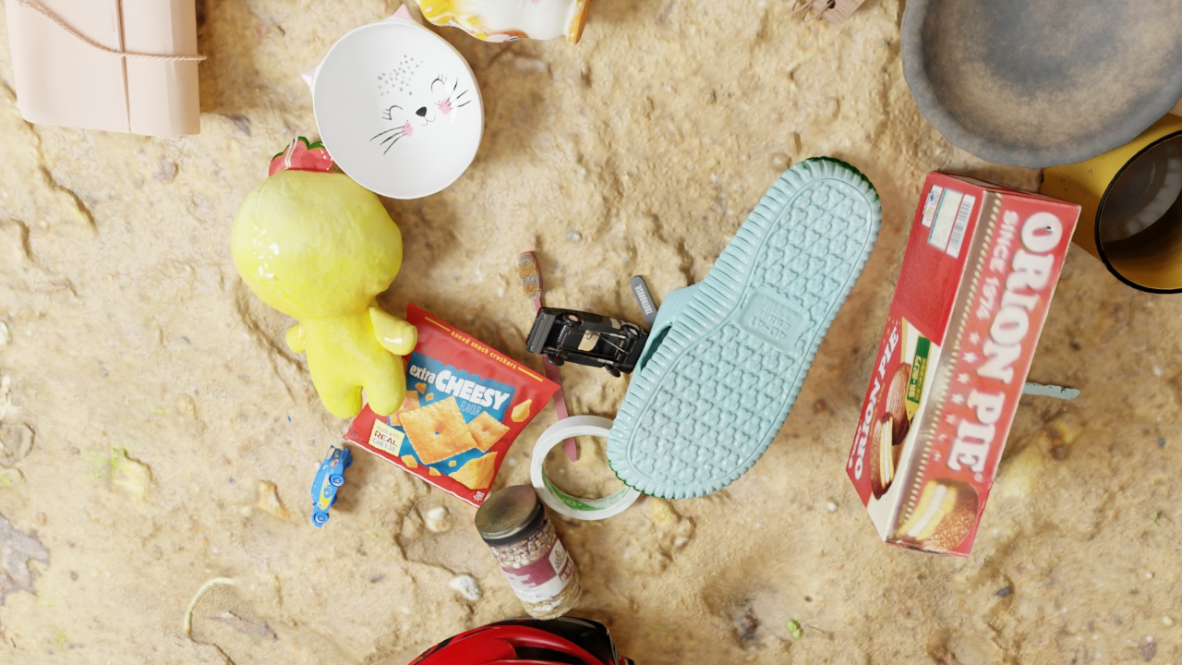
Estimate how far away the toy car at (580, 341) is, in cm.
63.7
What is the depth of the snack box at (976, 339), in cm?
56.8
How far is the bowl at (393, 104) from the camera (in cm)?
58.1
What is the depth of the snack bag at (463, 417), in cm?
67.7
